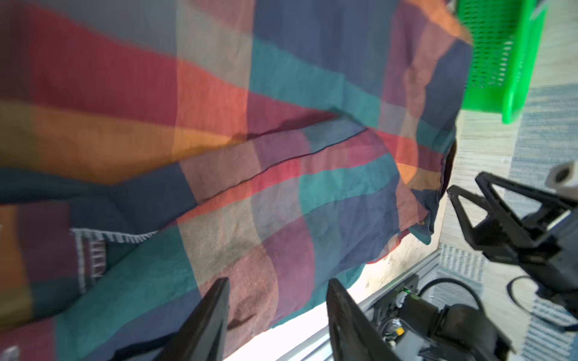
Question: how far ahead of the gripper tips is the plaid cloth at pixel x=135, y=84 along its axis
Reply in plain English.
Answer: The approach depth from the fingertips to the plaid cloth at pixel x=135, y=84 is about 4.6 centimetres.

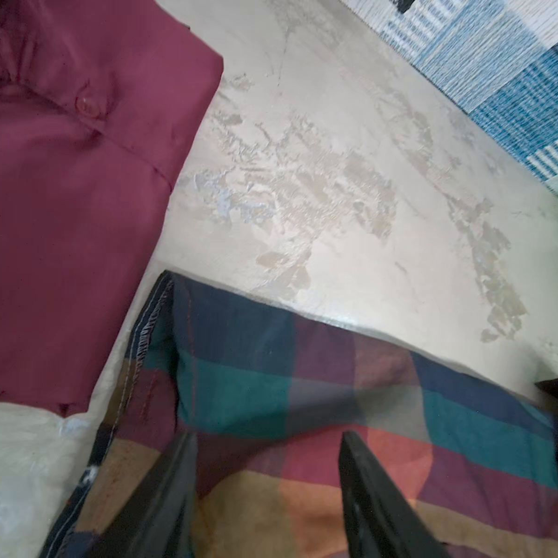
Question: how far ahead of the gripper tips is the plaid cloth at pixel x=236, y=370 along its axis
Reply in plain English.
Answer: The approach depth from the fingertips to the plaid cloth at pixel x=236, y=370 is about 8.2 centimetres.

